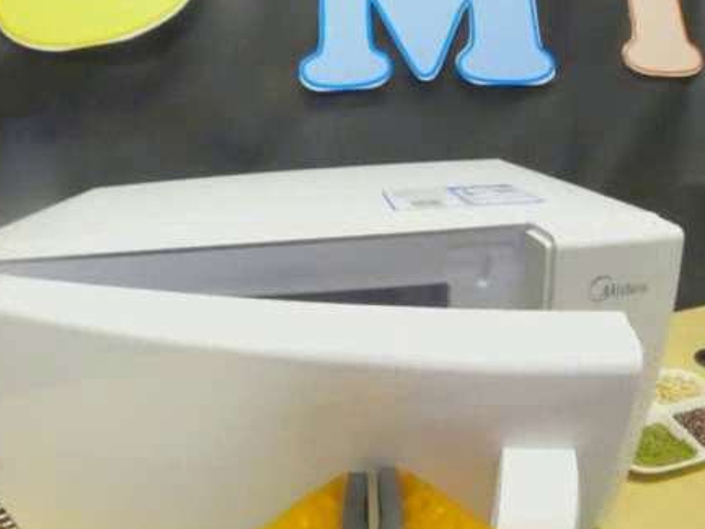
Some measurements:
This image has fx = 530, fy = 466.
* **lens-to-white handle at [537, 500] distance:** 4.9in
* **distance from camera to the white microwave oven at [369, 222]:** 10.5in
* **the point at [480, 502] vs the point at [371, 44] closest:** the point at [480, 502]
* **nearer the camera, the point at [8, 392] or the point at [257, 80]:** the point at [8, 392]
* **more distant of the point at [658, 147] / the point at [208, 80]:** the point at [658, 147]
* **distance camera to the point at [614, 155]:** 27.8in
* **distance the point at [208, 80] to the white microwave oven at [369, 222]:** 18.1in
